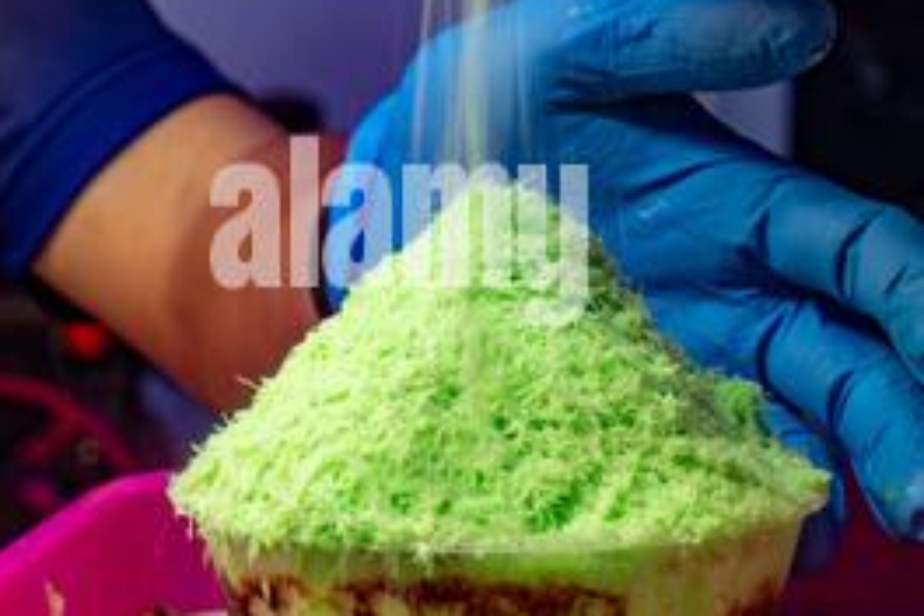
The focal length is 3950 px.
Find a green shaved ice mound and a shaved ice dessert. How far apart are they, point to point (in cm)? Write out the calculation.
Green shaved ice mound: pixel (495, 418), depth ≈ 93.0 cm
Shaved ice dessert: pixel (502, 530), depth ≈ 89.5 cm
Gap across the image ≈ 2.4 cm
Depth gap = 93.0 − 89.5 = 3.5 cm
Distance = √(gap across the image² + depth gap²) = √(2.4² + 3.5²) = 4.2 cm
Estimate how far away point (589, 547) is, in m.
0.890
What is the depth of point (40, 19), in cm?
132.0
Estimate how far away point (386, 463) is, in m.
0.918
